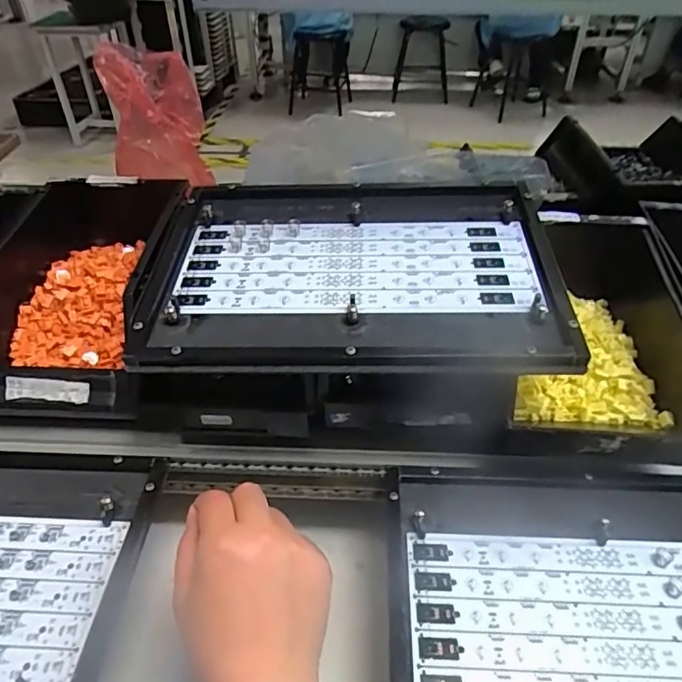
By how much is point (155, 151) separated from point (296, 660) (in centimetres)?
55.0

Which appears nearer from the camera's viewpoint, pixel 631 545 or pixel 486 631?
pixel 486 631

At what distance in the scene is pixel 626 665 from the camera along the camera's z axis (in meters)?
0.342

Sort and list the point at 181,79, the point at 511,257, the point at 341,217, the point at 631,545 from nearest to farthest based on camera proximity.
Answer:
1. the point at 631,545
2. the point at 511,257
3. the point at 341,217
4. the point at 181,79

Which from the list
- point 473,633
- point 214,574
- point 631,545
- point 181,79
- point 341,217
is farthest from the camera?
point 181,79

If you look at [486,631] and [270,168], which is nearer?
[486,631]

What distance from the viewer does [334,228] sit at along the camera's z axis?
493 millimetres

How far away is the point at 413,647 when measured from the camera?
1.159ft

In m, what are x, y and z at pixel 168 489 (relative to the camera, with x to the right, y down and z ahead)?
(-0.157, 0.136, 0.488)

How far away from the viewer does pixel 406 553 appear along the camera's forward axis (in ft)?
1.310

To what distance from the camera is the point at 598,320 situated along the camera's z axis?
20.45 inches

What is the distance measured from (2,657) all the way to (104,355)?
24.9cm

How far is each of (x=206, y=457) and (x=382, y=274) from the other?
220 mm

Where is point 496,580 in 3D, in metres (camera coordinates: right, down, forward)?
(0.112, 0.172, 0.384)

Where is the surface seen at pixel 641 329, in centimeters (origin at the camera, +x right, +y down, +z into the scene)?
(29.6, -1.2, 52.8)

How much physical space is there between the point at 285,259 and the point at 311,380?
0.386 feet

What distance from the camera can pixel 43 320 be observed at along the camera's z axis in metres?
0.517

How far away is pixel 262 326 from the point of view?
40.8 cm

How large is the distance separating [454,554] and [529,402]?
0.137 meters

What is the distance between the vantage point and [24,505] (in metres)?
0.436

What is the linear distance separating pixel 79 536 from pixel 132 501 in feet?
0.147

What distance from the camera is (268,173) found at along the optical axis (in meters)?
0.545
